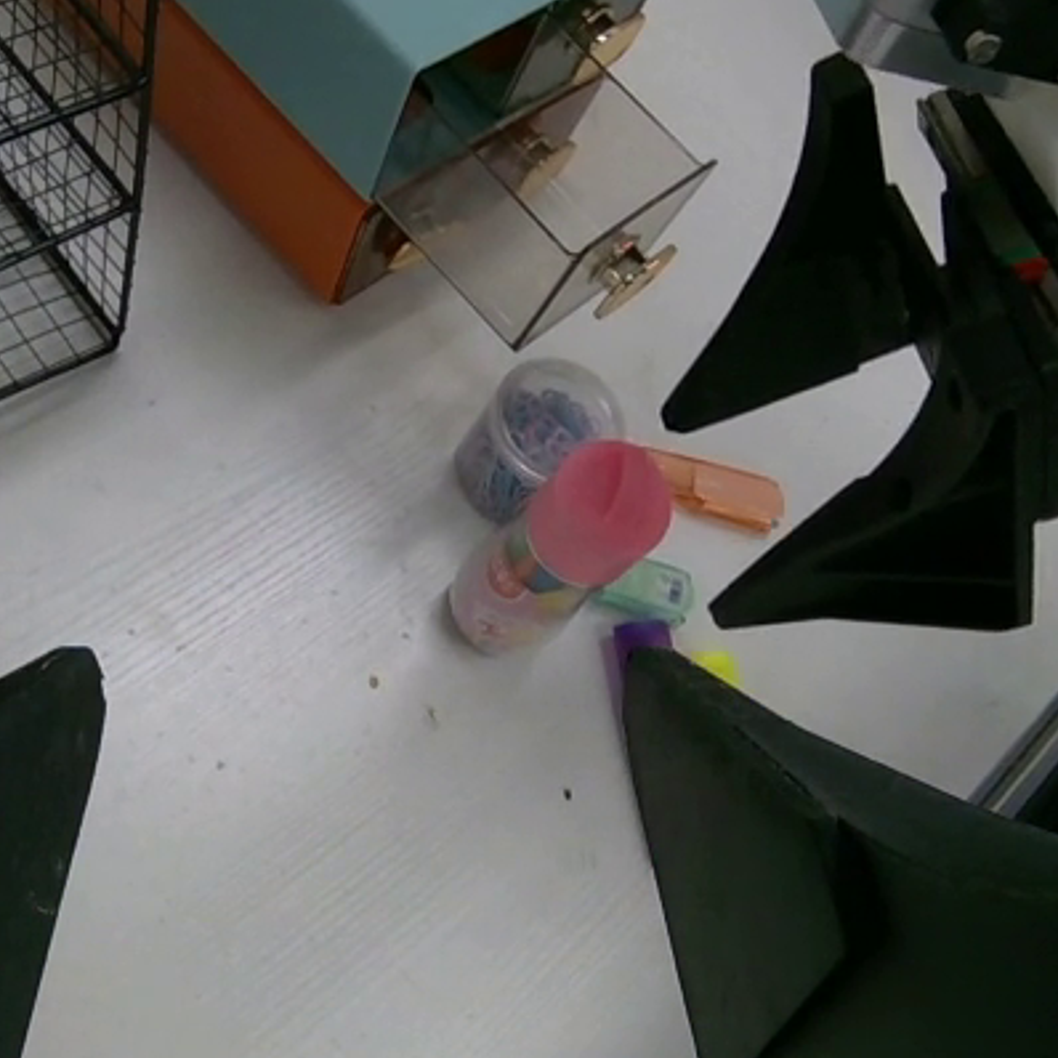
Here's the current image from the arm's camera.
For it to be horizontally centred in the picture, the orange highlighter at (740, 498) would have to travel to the left.
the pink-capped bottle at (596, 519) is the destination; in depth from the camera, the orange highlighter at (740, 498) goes closer
